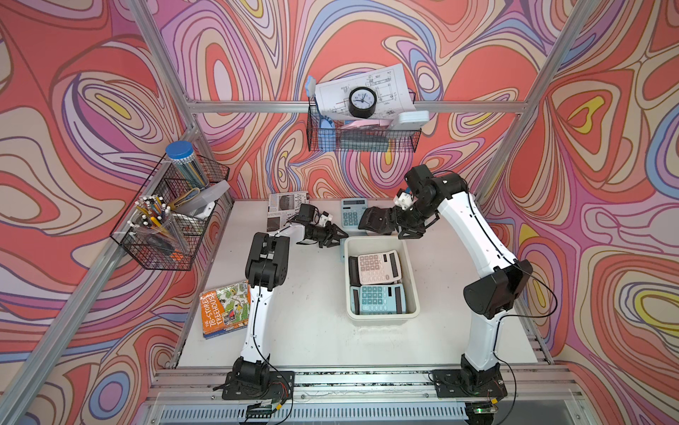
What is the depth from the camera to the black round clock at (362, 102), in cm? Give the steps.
Real size ≈ 8.6 cm
Edge pixels: (348, 102), (376, 102)
Apparent size = 376 - 348 = 28 px
Focal length ≈ 260 px
Depth = focal length · real size / apparent size = 260 · 8.6 / 28 = 79.9 cm
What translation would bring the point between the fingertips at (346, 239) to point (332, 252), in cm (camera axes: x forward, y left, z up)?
-1.2, 5.4, -5.2
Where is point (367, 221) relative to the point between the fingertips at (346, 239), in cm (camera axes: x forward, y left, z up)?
2.4, -9.0, 7.2
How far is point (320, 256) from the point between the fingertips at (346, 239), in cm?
12.6
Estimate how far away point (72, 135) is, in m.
0.534
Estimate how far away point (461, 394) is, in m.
0.732
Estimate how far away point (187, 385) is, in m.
0.764
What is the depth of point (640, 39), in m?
0.580
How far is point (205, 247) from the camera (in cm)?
105.8
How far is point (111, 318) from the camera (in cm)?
63.1
